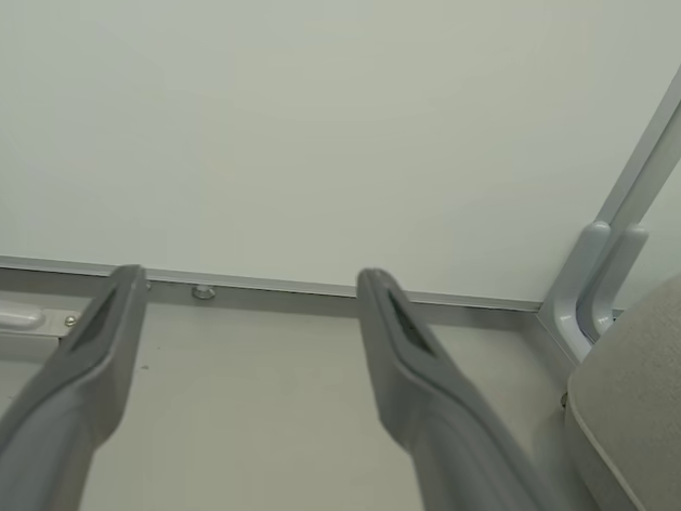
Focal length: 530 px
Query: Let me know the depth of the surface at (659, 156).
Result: Depth: 84.7 cm.
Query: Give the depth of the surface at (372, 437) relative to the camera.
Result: I'd say 71.9 cm.
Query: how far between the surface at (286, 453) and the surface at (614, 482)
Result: It's about 36.9 cm.
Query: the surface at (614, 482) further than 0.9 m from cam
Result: no
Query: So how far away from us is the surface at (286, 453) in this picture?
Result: Depth: 66.0 cm.
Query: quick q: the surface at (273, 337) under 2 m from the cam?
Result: yes
